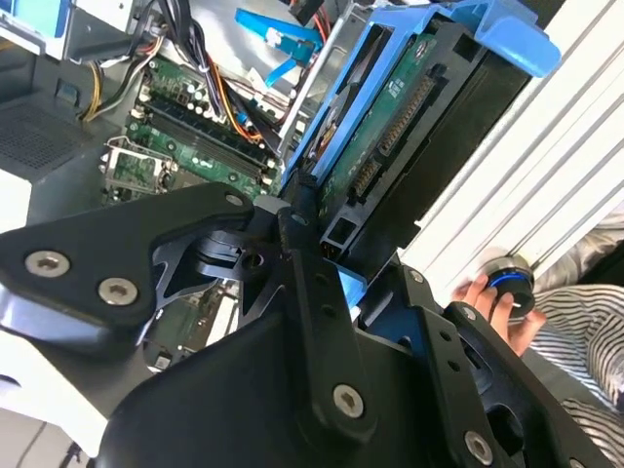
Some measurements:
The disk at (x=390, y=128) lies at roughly 11.5 centimetres from the camera.
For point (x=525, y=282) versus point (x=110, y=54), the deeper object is point (x=525, y=282).
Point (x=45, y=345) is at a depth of 6.5 centimetres.
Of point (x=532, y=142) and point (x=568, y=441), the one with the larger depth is point (x=532, y=142).
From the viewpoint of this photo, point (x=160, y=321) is 42.8 centimetres away.
